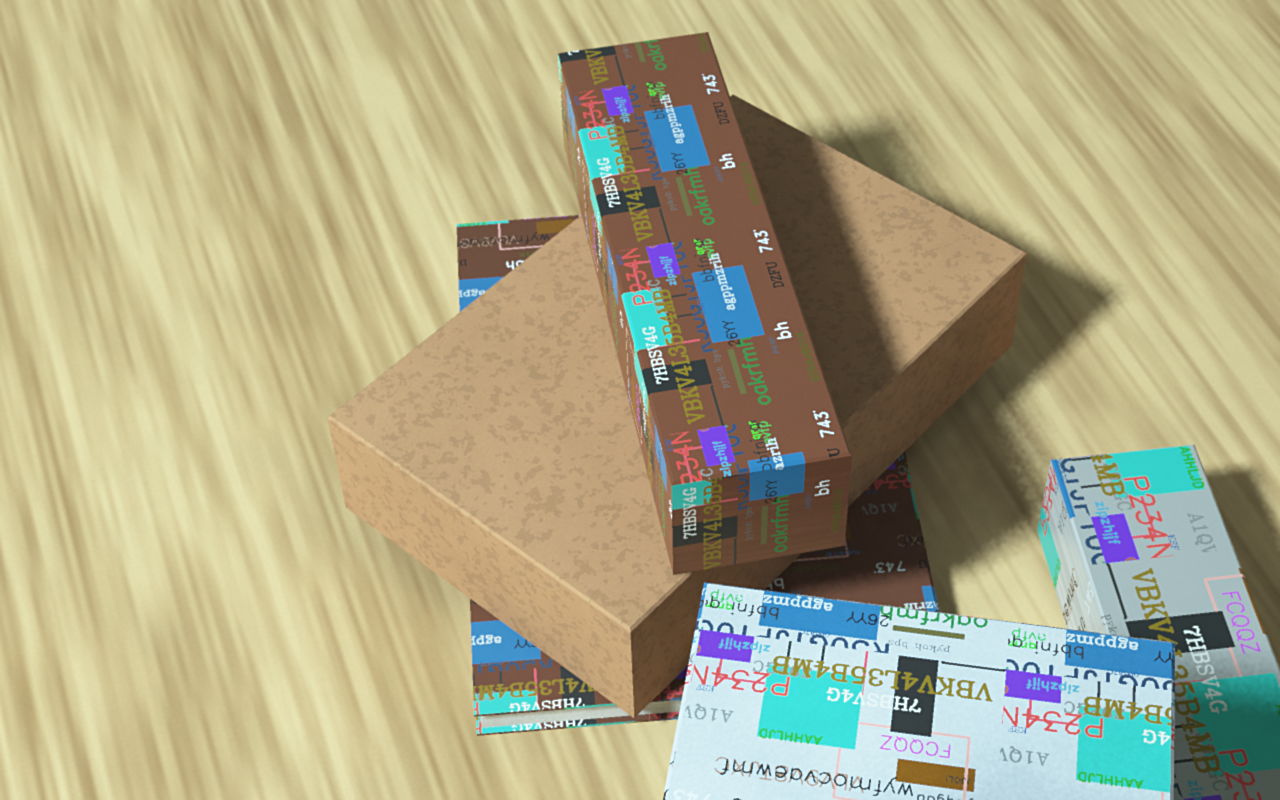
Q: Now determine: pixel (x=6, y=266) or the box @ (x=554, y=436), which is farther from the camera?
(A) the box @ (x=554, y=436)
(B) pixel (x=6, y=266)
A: (B)
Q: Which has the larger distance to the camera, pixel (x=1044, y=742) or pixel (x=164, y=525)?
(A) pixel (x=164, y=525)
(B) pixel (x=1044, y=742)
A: (A)
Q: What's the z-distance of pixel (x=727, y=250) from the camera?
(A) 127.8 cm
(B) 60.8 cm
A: (B)
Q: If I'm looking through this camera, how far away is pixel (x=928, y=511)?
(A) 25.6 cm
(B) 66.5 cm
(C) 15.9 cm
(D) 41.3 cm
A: (B)
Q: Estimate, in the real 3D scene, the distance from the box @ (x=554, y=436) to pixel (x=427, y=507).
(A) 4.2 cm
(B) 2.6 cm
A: (A)
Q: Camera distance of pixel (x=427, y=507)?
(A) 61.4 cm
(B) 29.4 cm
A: (A)
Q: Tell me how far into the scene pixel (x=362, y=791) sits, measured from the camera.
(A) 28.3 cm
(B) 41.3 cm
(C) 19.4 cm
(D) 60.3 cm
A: (D)
